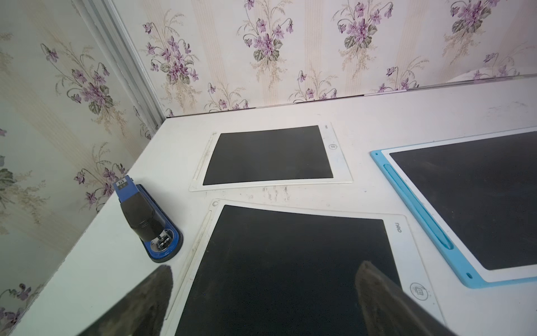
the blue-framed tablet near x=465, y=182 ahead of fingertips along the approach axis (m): 0.144
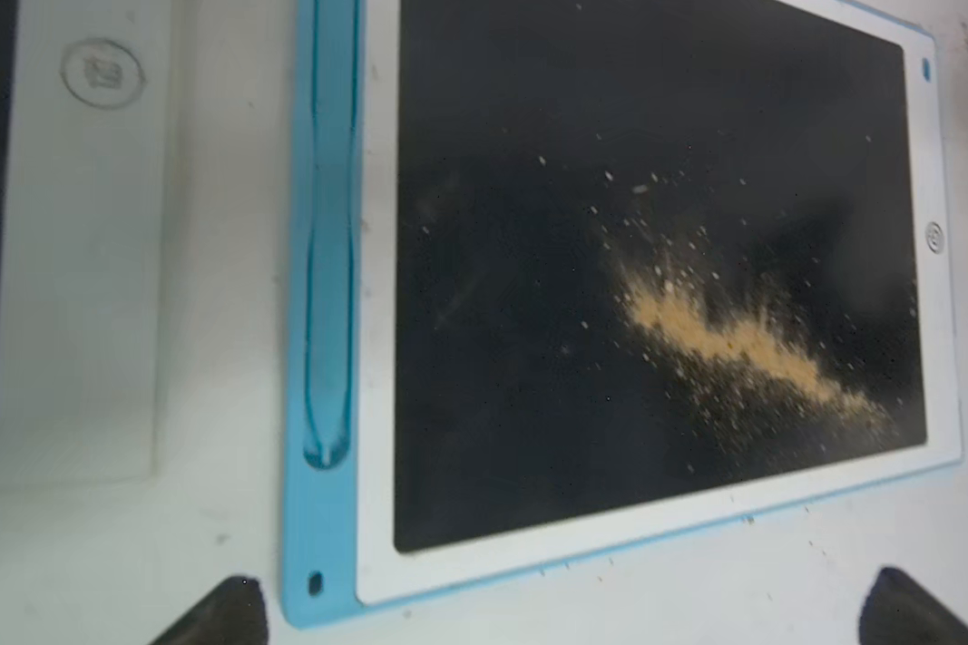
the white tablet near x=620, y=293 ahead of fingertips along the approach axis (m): 0.102
